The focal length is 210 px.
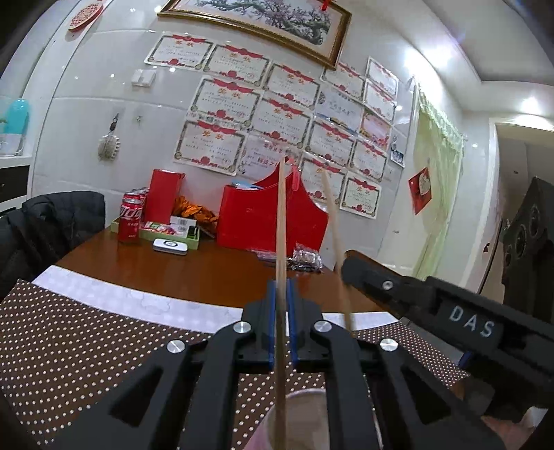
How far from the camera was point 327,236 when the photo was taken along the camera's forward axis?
1.08 meters

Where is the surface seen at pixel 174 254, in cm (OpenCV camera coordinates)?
(-27.0, 6.1, 50.5)

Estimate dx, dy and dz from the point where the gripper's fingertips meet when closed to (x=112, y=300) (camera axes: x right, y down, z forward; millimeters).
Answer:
(-262, 74, 115)

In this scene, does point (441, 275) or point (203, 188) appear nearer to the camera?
point (203, 188)

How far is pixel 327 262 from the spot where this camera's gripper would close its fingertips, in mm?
1029

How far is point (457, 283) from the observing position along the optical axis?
138.3cm

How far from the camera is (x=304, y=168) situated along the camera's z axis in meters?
0.94

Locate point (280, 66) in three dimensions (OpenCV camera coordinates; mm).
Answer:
(7, -758, 765)

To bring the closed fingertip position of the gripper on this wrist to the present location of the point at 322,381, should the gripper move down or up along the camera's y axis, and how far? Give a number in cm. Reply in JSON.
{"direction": "down", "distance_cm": 17.5}

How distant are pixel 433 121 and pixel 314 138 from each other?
3.699ft

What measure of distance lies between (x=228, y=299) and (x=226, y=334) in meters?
0.35

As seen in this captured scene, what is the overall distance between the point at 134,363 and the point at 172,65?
100.4cm

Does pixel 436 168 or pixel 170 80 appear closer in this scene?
pixel 170 80

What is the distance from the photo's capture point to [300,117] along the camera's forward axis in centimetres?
86.8

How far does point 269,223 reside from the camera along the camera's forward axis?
736 millimetres

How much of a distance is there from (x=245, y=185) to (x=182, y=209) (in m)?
0.25

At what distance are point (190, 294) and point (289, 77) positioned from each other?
0.96 metres

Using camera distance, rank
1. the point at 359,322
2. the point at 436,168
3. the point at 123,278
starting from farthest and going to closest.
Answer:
the point at 436,168 > the point at 359,322 > the point at 123,278

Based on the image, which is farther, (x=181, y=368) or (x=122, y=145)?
(x=122, y=145)

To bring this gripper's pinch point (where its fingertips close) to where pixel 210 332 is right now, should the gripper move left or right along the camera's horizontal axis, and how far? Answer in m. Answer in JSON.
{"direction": "left", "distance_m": 0.102}

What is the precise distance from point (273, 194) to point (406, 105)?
118.6 cm

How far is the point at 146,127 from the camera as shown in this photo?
2.176 feet

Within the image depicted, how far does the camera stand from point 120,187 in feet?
2.24

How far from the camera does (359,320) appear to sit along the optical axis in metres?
0.44

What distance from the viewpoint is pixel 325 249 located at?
1.09m

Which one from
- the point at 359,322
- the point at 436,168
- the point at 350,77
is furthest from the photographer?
the point at 436,168

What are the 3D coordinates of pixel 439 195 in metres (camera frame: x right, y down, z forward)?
(1.452, -0.326, 1.506)
